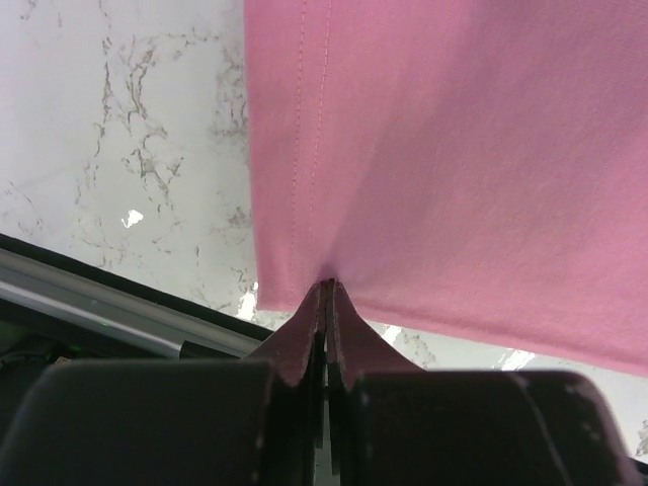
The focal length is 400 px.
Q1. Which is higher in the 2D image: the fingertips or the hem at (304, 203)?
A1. the hem at (304, 203)

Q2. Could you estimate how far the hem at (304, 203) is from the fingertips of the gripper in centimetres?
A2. 3.6 cm

